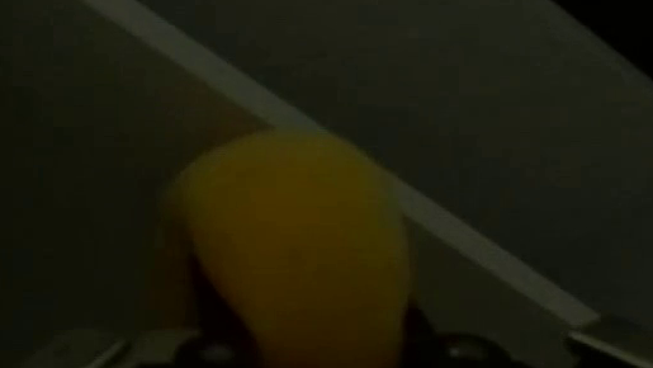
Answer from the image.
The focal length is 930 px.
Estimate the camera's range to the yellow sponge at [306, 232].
14.1 centimetres.
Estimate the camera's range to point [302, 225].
14.1 centimetres.
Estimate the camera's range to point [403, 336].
14.7 centimetres.
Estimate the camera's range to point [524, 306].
21.2 centimetres.
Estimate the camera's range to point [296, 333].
13.7 centimetres.
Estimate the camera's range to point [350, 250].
14.3 centimetres.
